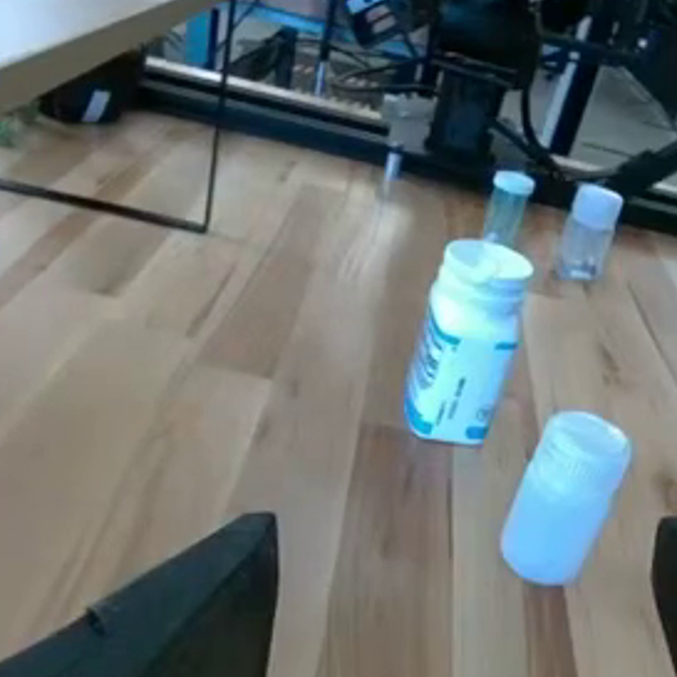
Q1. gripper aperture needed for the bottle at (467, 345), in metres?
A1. 0.040 metres

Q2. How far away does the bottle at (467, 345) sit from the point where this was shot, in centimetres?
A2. 34.5 centimetres

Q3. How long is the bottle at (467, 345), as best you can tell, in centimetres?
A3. 9.1 centimetres

